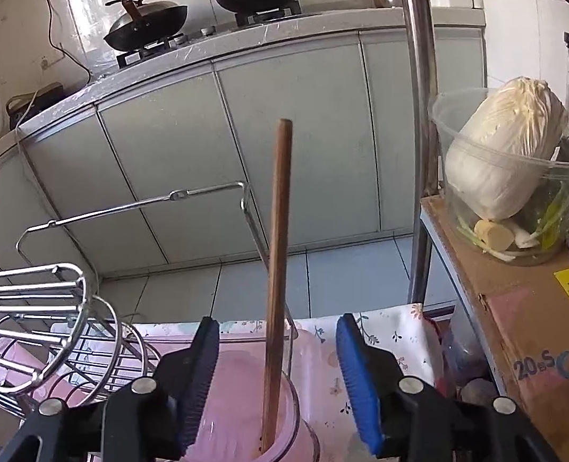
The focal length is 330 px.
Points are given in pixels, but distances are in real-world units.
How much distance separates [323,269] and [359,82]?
0.626 metres

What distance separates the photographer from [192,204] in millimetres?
1047

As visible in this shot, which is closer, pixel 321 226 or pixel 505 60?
pixel 505 60

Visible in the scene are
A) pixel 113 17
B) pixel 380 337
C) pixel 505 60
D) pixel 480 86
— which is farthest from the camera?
pixel 113 17

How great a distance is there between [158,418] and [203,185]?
3.224ft

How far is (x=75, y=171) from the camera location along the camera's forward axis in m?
0.955

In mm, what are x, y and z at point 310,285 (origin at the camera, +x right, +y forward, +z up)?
(85, 1082, -183)

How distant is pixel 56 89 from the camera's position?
1092 millimetres

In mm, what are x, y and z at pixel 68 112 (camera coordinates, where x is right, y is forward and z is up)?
(-675, 819, 380)

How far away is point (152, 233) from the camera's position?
1120 millimetres

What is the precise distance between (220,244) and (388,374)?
1099mm

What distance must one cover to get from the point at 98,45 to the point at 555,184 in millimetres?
1683

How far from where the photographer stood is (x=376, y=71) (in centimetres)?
78.5

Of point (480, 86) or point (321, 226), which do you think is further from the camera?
point (321, 226)

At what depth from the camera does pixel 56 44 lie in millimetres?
1120

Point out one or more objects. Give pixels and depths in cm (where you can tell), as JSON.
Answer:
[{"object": "wire utensil rack", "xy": [10, 319]}, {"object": "brown wooden chopstick", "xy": [276, 282], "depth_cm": 11.6}]

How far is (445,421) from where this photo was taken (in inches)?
2.37

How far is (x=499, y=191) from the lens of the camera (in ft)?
0.948
